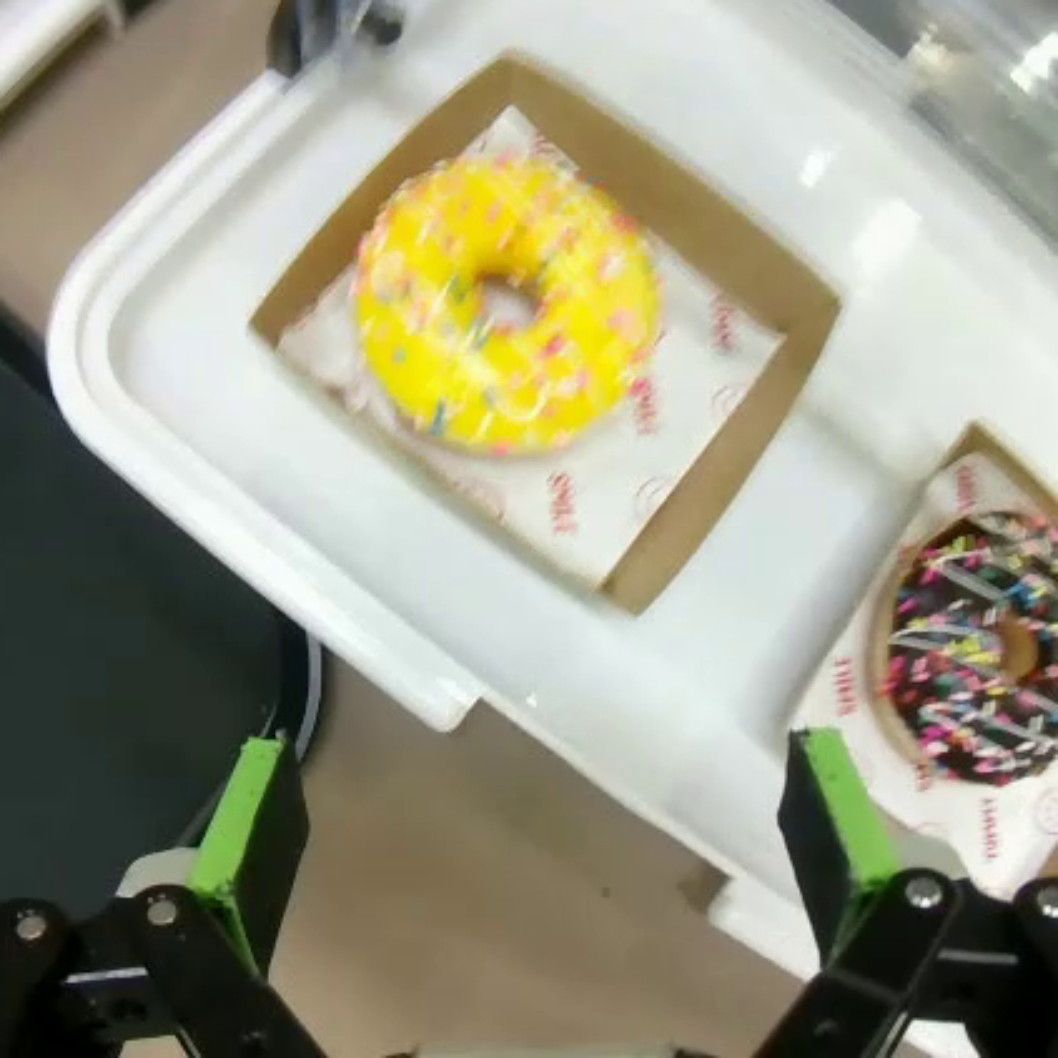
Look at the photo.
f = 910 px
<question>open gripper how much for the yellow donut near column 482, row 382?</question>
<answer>Roughly 0.090 m.</answer>
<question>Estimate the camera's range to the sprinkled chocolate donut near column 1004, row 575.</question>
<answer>Roughly 0.262 m.</answer>
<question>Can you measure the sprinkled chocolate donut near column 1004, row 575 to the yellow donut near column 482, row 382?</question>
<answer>Roughly 0.178 m.</answer>
